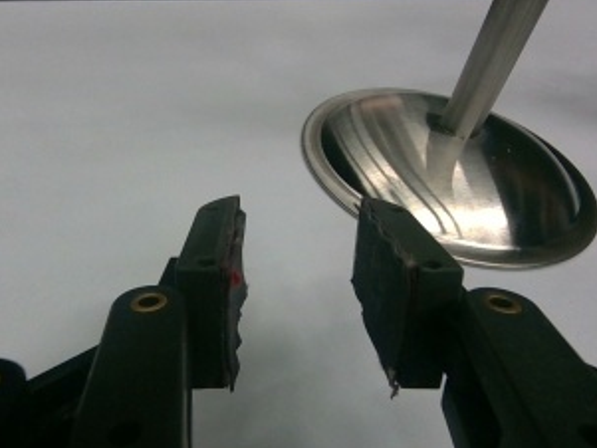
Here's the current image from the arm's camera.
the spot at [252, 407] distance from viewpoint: 123mm
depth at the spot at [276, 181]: 199mm
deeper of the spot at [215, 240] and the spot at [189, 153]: the spot at [189, 153]
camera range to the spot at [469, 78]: 200mm
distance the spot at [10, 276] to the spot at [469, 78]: 203mm
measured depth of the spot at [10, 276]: 139mm
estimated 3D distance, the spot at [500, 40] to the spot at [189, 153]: 144mm
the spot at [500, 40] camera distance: 185mm
